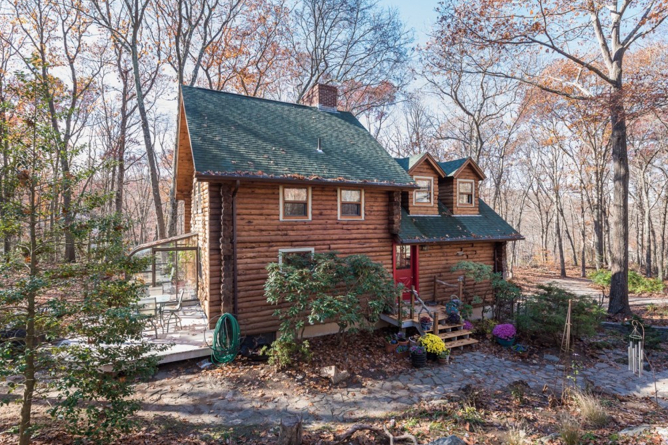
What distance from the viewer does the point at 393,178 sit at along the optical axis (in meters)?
11.0

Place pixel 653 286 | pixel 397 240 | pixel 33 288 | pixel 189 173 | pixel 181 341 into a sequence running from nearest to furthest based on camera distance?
1. pixel 33 288
2. pixel 181 341
3. pixel 397 240
4. pixel 189 173
5. pixel 653 286

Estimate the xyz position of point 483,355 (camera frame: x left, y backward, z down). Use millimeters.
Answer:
(-4545, -9425, 4055)

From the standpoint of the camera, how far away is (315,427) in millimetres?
5765

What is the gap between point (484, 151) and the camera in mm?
24539

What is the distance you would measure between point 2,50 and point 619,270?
3051 centimetres

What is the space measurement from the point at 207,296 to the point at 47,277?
4760 millimetres

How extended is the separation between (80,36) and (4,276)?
60.3 feet

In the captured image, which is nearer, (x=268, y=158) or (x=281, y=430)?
(x=281, y=430)

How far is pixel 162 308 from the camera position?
32.2 ft

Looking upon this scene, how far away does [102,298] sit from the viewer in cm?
477

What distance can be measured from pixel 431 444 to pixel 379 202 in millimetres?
7694

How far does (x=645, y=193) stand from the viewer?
20.3 m

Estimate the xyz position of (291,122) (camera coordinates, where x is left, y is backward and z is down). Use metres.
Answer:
(1.67, -11.95, -3.86)

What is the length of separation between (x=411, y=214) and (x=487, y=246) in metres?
3.82

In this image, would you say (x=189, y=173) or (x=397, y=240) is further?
(x=189, y=173)

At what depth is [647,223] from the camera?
21020 millimetres

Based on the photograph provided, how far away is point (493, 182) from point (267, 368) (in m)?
26.5

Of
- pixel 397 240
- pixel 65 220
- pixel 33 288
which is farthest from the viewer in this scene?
pixel 397 240

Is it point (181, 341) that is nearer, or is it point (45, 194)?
point (45, 194)

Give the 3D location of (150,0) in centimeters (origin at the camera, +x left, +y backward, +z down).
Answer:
(943, -1587, -1139)

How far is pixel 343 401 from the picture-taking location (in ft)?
22.5

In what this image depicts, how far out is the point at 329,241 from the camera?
33.3 ft
